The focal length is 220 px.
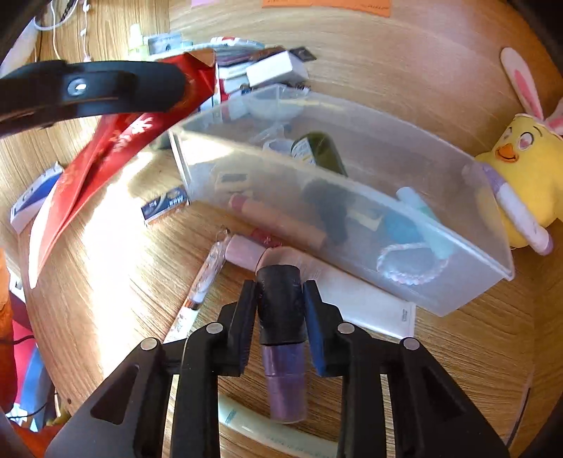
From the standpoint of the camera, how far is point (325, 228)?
0.135 meters

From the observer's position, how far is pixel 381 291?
0.444 feet

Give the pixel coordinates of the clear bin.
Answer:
[457, 292]

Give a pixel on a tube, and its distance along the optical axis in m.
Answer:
[352, 296], 0.133 m

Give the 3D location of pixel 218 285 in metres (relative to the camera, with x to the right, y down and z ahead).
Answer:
(-0.041, 0.036, 0.146)

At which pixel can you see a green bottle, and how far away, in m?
(318, 150), 0.166 m

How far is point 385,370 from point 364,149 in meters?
0.231

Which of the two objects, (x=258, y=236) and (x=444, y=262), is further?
(x=258, y=236)

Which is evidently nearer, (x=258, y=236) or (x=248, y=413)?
(x=248, y=413)

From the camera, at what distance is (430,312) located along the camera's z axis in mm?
129

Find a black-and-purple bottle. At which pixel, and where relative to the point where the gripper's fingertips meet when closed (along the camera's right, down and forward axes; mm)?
(282, 317), offset (1, 5, -26)

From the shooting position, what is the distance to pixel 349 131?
221mm

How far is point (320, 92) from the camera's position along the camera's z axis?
30.1cm

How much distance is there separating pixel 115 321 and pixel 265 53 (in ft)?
1.164

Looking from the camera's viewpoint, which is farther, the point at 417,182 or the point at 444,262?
the point at 417,182

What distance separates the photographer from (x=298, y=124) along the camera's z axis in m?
0.252

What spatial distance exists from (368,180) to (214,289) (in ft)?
0.643

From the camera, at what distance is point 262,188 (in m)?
0.139

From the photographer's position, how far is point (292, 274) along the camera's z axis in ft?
0.382

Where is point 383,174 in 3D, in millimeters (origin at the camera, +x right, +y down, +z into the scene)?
(127, -72, 233)

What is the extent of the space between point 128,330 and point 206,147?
14.2 cm
